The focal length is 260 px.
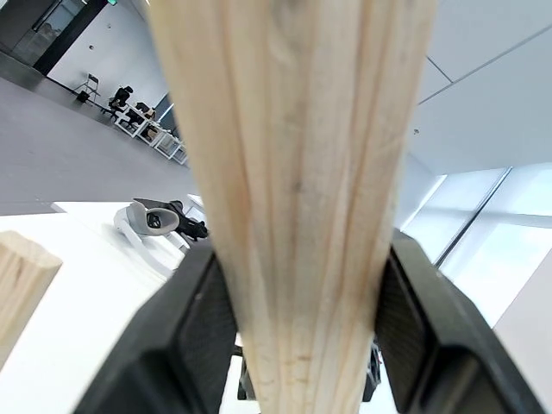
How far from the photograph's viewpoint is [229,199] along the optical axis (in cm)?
6.0

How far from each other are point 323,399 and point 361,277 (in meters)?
0.058

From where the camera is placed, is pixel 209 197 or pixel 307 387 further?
pixel 307 387

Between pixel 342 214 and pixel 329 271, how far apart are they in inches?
0.63

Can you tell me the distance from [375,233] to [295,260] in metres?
0.021

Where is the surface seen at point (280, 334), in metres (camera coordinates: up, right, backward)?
(-0.034, -0.003, -0.078)

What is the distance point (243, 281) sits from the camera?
0.070 metres

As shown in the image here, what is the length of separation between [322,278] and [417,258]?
2.5 centimetres

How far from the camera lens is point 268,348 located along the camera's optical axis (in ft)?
0.272

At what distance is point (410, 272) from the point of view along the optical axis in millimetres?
62

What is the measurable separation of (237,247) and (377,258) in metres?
0.035

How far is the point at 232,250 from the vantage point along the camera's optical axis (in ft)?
0.217

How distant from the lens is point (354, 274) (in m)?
0.068

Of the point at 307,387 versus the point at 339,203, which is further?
the point at 307,387

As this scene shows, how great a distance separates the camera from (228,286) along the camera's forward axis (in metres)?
0.075

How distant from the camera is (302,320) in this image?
0.246ft

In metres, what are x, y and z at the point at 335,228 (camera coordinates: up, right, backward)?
(-0.002, 0.010, -0.061)

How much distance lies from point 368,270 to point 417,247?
1.5 centimetres

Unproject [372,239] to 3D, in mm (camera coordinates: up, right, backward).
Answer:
(-5, 20, -64)

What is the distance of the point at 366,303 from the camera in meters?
0.074
